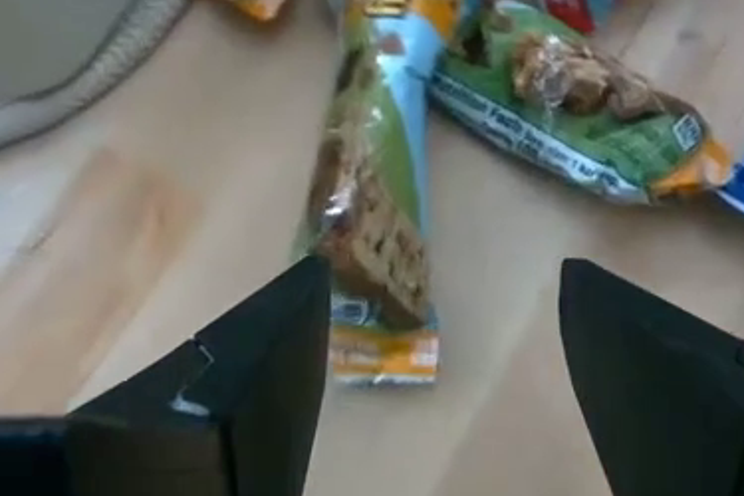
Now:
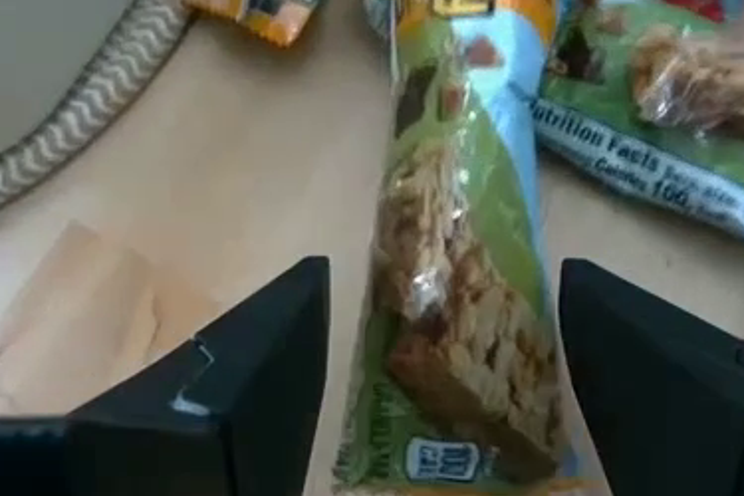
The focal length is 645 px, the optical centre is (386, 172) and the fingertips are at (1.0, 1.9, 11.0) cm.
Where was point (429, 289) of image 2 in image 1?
[344, 202]
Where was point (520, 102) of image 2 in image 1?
[414, 80]
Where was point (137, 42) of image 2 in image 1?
[153, 9]
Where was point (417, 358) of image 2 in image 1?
[332, 244]
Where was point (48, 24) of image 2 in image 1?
out of view
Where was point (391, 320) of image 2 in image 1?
[318, 216]
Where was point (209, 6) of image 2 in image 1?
out of view
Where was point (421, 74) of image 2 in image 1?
[352, 55]
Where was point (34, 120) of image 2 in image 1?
[73, 67]
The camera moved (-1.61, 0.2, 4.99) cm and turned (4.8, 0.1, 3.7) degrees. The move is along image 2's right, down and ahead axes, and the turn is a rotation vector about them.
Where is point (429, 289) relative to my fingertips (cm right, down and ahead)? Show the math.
In image 1: (344, 202)
Lens distortion: small
Corrected for the turn = (344, 202) rotated by (-4.8, -0.1, -3.7) degrees = (346, 259)
Disparity in x = 346 - 429 = -83 px
Pixels from centre = 346 - 386 = -40 px
Depth = (focal length * move right - pixels from centre * move ahead) / disparity = (645 * (-1.61) - (-40) * 4.99) / (-83) = (-1038.45 - (-199.6)) / (-83) = -838.85 / (-83) = 10.1 cm
Right of the camera = (x - centre x) * depth / focal length = (429 - 386) * 10.1 / 645 = 0.7 cm
Down from the camera = (y - centre y) * depth / focal length = (289 - 172) * 10.1 / 645 = 1.8 cm
Offset = (right, down, depth) - fingertips = (0.7, 1.8, 10.1) - (1.0, 1.9, 11.0) = (-0.3, -0.1, -0.9) cm
Would closing now pinch that exact spot? yes
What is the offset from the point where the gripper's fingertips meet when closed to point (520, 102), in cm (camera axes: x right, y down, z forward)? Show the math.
In image 1: (414, 80)
Lens distortion: small
Corrected for the turn = (414, 80) rotated by (-4.8, -0.1, -3.7) degrees = (408, 133)
Disparity in x = 408 - 520 = -112 px
Pixels from centre = 408 - 386 = 22 px
Depth = (focal length * move right - pixels from centre * move ahead) / disparity = (645 * (-1.61) - 22 * 4.99) / (-112) = (-1038.45 - 109.78) / (-112) = -1148.23 / (-112) = 10.3 cm
Right of the camera = (x - centre x) * depth / focal length = (520 - 386) * 10.3 / 645 = 2.1 cm
Down from the camera = (y - centre y) * depth / focal length = (102 - 172) * 10.3 / 645 = -1.1 cm
Offset = (right, down, depth) - fingertips = (2.1, -1.1, 10.3) - (1.0, 1.9, 11.0) = (1.1, -3.0, -0.7) cm
Would closing now pinch that exact spot? no
